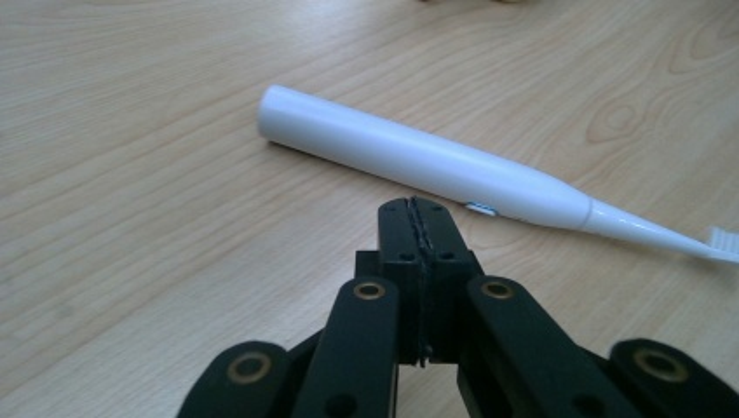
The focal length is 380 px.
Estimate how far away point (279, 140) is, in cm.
17.0
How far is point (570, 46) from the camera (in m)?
0.243
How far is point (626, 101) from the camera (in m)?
0.224
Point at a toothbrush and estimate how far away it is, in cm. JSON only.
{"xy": [419, 161], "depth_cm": 16.3}
